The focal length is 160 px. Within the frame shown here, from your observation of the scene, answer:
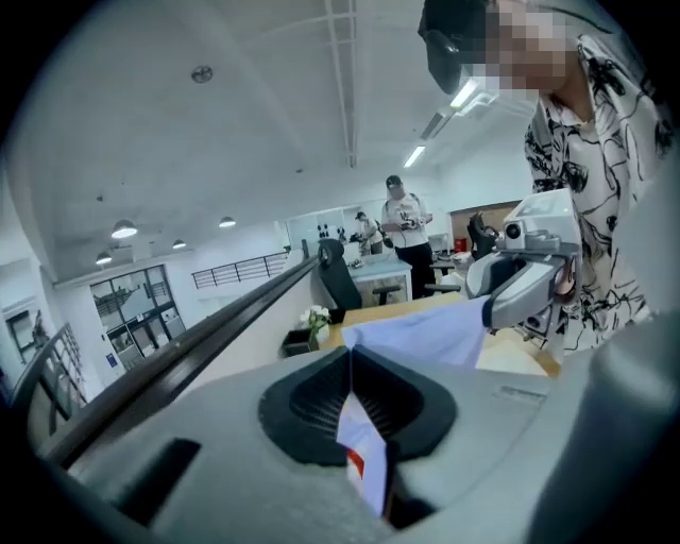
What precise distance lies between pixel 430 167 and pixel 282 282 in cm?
559.9

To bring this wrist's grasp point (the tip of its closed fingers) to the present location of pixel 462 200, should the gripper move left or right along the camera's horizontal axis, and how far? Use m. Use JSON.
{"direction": "right", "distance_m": 3.125}

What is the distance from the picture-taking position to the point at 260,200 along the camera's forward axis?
178.99 inches

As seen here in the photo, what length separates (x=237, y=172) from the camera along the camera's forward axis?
3411 mm

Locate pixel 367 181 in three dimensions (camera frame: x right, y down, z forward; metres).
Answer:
(0.677, -2.658, 4.488)

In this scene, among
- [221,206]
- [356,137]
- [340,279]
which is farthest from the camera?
[221,206]

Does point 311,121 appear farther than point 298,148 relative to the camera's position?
No

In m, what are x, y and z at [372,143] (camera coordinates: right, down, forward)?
(0.674, -3.050, 3.308)

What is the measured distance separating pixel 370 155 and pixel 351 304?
4479 millimetres

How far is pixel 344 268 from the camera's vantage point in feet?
4.151

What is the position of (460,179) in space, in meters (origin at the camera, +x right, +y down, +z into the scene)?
(3.023, -2.342, 3.324)

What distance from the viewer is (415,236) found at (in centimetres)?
165.0

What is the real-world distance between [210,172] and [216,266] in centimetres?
361.8

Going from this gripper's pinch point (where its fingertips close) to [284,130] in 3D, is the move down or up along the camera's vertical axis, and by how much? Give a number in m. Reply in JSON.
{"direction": "up", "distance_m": 2.794}

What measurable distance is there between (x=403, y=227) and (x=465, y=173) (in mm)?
3379

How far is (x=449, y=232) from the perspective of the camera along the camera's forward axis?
4.419m

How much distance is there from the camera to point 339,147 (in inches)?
136.64

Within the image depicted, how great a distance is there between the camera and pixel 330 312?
0.815 metres

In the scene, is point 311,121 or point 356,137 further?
point 356,137

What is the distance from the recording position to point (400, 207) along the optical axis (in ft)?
5.602

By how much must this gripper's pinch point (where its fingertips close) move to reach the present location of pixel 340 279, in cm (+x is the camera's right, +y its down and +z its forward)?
(-3.6, 2.4, 96.3)

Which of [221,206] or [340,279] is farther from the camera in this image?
[221,206]

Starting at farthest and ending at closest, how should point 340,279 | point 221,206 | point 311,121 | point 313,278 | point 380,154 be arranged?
1. point 221,206
2. point 380,154
3. point 311,121
4. point 340,279
5. point 313,278

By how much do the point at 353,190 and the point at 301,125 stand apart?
2.437m

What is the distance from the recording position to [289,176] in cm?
442.3

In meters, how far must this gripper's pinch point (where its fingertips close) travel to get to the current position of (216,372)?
0.296

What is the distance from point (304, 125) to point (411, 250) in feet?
10.272
